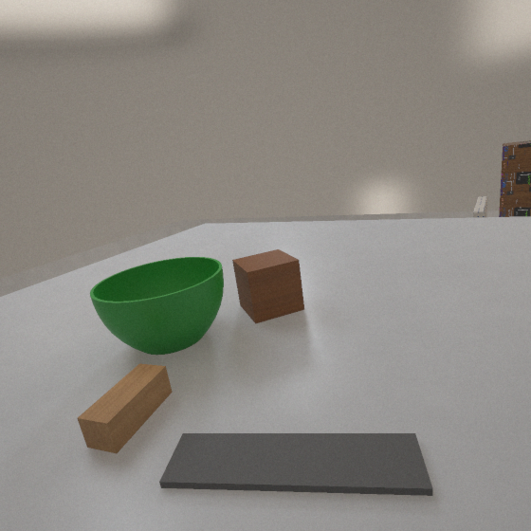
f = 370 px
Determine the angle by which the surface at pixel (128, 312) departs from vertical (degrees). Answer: 4
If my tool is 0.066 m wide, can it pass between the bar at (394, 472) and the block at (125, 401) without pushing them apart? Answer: No
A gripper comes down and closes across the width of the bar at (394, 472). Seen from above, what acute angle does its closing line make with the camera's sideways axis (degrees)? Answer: 79
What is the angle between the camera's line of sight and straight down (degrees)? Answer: 73
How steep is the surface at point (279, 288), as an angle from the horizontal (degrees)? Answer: 90
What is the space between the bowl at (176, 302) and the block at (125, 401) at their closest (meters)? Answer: 0.025
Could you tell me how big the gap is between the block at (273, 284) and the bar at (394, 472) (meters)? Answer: 0.133
